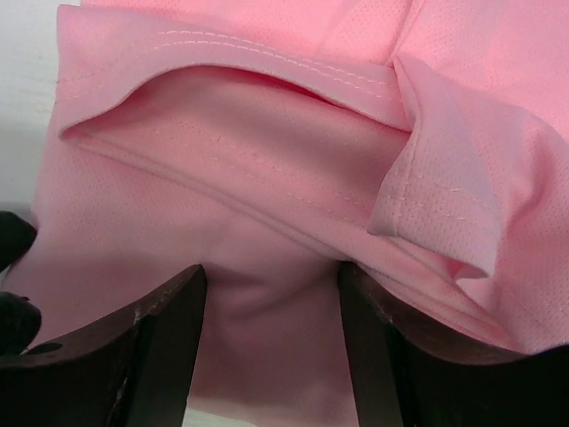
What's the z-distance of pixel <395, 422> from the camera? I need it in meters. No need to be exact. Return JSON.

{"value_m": 0.07}

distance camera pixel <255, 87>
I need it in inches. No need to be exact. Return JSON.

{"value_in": 5}

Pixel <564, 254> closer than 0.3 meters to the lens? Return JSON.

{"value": true}

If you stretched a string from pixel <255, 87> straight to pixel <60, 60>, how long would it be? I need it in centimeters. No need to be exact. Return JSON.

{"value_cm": 7}

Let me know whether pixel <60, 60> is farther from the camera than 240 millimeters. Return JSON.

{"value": false}

